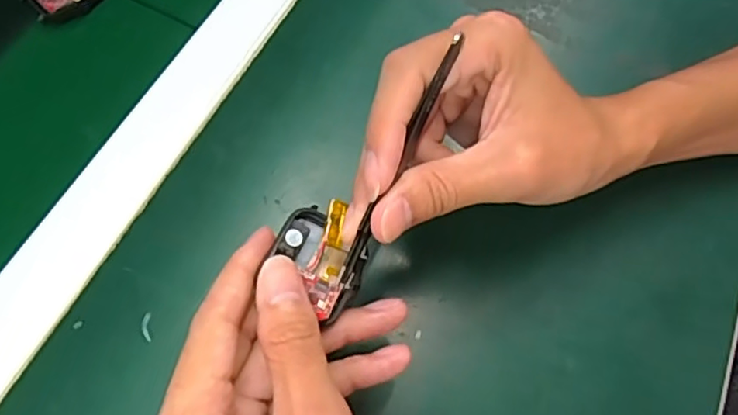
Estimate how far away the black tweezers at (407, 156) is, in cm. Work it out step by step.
Opposite edges: (456, 34), (342, 288)
Real span across the view ~ 10.7 cm
Span in the image = sqrt((456 - 342)**2 + (288 - 34)**2) = 278 px
Focal length ~ 610 px
Distance = focal length * real span / span in the image = 610 * 10.7 / 278 = 23.5 cm
